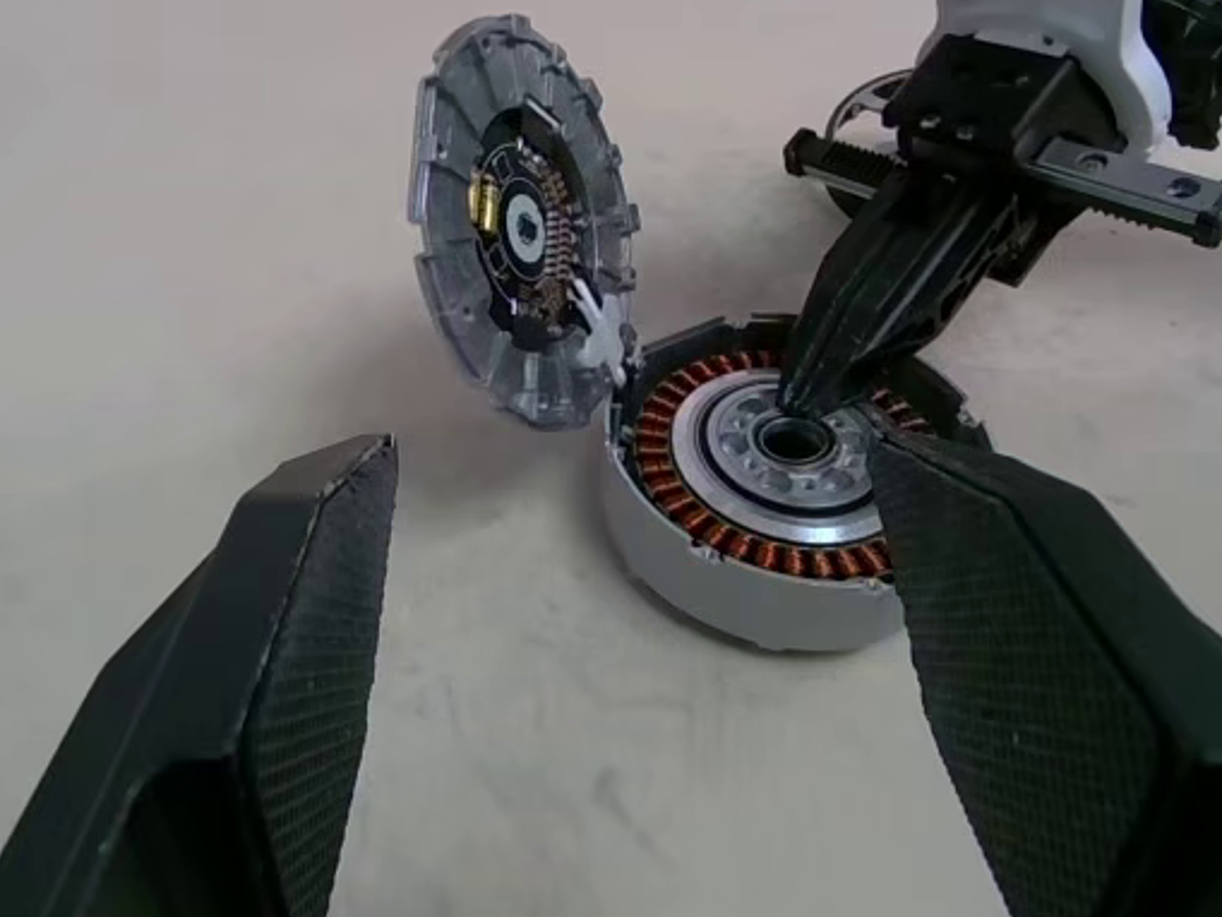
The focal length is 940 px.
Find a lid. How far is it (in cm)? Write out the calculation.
Location: (524, 217)
Edge pixels: (523, 18), (523, 421)
Apparent size = 421 − 18 = 403 px
Actual size ≈ 7.3 cm
Depth = focal length × actual size ÷ apparent size = 940 × 7.3 ÷ 403 = 17.0 cm
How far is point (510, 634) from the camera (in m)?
0.184
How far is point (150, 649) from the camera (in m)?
0.065
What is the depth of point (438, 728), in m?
0.168
